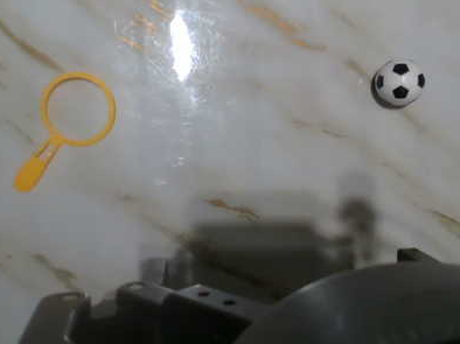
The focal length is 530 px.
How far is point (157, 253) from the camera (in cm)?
42.9
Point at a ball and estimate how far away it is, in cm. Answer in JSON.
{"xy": [398, 77], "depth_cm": 39.5}
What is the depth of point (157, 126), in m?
0.43
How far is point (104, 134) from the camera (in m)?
0.43
